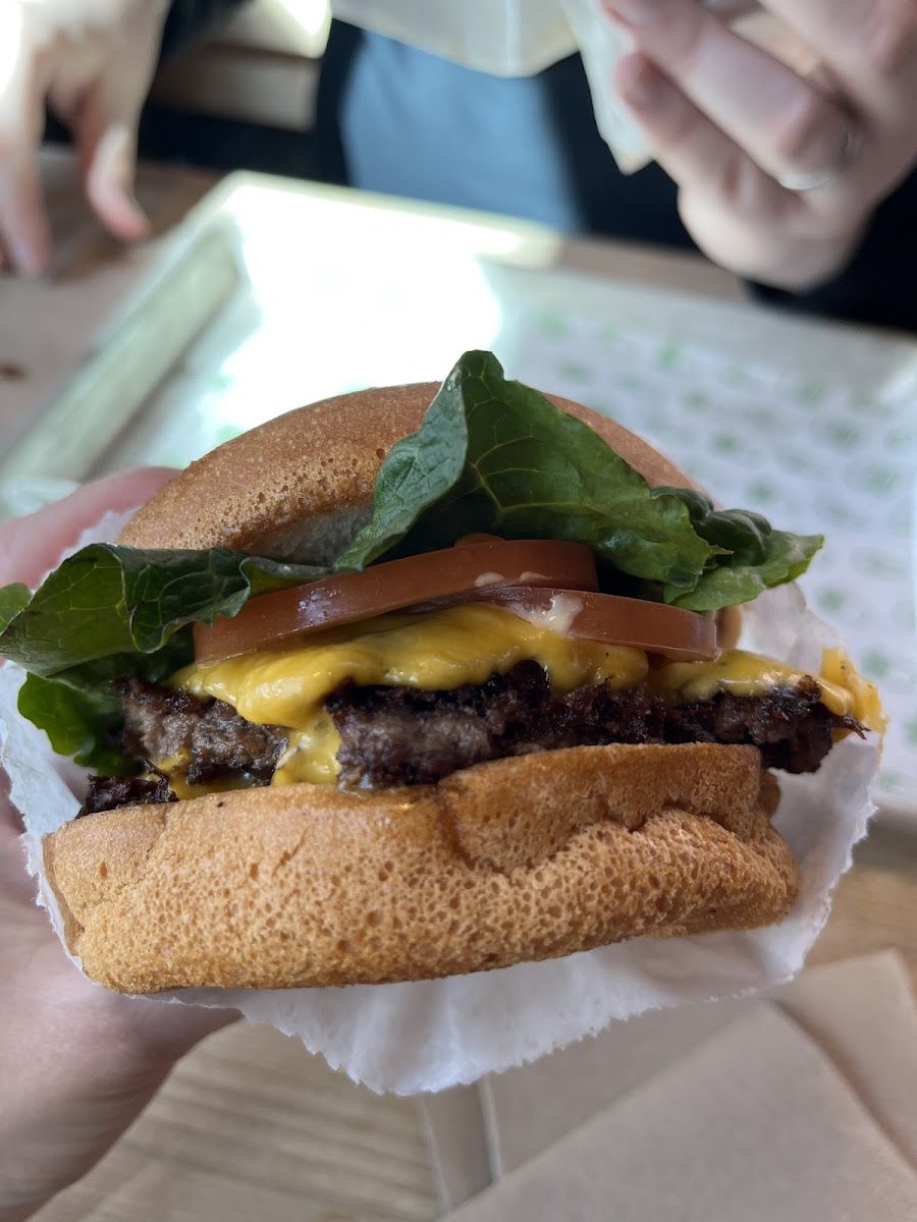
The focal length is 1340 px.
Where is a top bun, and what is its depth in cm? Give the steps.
Location: (319, 476)
Endpoints: (128, 524), (642, 441)
Span in the image = sqrt((642 - 128)^2 + (524 - 441)^2) = 521 px
Physical span ≈ 7.8 cm
Depth = focal length * physical span / span in the image = 1340 * 7.8 / 521 = 20.1 cm
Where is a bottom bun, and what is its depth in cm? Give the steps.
Location: (423, 873)
Endpoints: (62, 909), (777, 836)
Span in the image = sqrt((777 - 62)^2 + (909 - 836)^2) = 719 px
Physical span ≈ 9.5 cm
Depth = focal length * physical span / span in the image = 1340 * 9.5 / 719 = 17.7 cm
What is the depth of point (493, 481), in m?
0.20
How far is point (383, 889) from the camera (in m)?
0.17
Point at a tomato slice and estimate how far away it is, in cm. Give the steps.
Location: (396, 592)
Endpoints: (195, 635), (587, 548)
Span in the image = sqrt((587 - 195)^2 + (635 - 548)^2) = 402 px
Physical span ≈ 5.8 cm
Depth = focal length * physical span / span in the image = 1340 * 5.8 / 402 = 19.3 cm
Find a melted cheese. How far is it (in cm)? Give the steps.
Location: (475, 662)
Endpoints: (176, 682), (851, 667)
Span in the image = sqrt((851 - 176)^2 + (682 - 667)^2) = 675 px
Physical span ≈ 9.5 cm
Depth = focal length * physical span / span in the image = 1340 * 9.5 / 675 = 18.9 cm
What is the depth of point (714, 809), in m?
0.19
